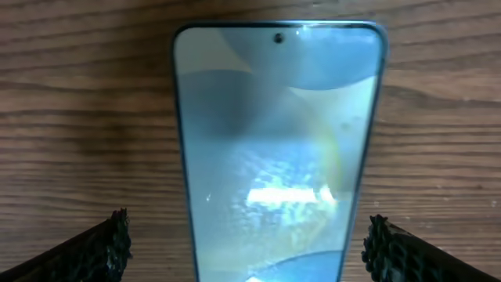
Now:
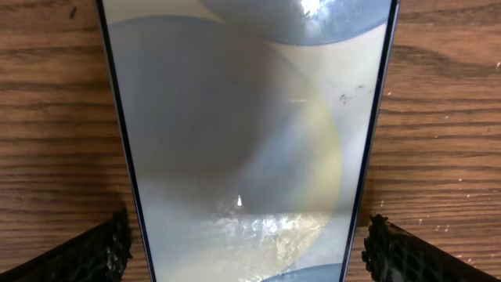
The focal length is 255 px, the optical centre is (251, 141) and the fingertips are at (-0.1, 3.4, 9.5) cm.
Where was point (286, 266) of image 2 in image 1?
[298, 251]
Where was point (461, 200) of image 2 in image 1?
[441, 202]
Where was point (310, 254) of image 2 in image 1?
[318, 242]
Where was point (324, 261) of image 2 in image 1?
[329, 247]
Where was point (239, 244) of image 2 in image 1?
[263, 232]
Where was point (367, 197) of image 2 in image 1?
[363, 199]
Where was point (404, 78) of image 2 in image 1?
[393, 109]
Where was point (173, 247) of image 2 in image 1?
[211, 232]
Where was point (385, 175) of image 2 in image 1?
[379, 181]
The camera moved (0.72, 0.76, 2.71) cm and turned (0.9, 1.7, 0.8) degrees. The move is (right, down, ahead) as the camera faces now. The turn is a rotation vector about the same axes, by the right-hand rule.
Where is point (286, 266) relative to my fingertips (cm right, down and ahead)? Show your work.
Match in image 1: (298, 251)
Lens distortion: small, but there's too little parallax to triangulate reliably
Depth by eye ~ 10.2 cm
Right of the camera = (x - centre x) * depth / focal length = (286 - 251) * 10.2 / 255 = 1.4 cm
Down from the camera = (y - centre y) * depth / focal length = (266 - 141) * 10.2 / 255 = 5.0 cm
From the fingertips = (right, down, depth) - fingertips = (1.4, 5.0, 10.2) - (-0.1, 3.4, 9.5) = (1.5, 1.6, 0.7) cm
Between the fingers? maybe
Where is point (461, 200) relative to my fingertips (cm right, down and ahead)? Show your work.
Match in image 1: (441, 202)
Lens distortion: small
With the camera's turn undone = (441, 202) rotated by (-0.9, -1.7, -0.8) degrees = (431, 202)
Disparity in x = 431 - 461 = -30 px
Pixels from centre = 431 - 251 = 180 px
Depth = (focal length * move right - pixels from centre * move ahead) / disparity = (255 * 0.72 - 180 * 2.71) / (-30) = (183.6 - 487.8) / (-30) = -304.2 / (-30) = 10.1 cm
Right of the camera = (x - centre x) * depth / focal length = (461 - 251) * 10.1 / 255 = 8.3 cm
Down from the camera = (y - centre y) * depth / focal length = (200 - 141) * 10.1 / 255 = 2.3 cm
From the fingertips = (right, down, depth) - fingertips = (8.3, 2.3, 10.1) - (-0.1, 3.4, 9.5) = (8.4, -1.1, 0.6) cm
Between the fingers? no
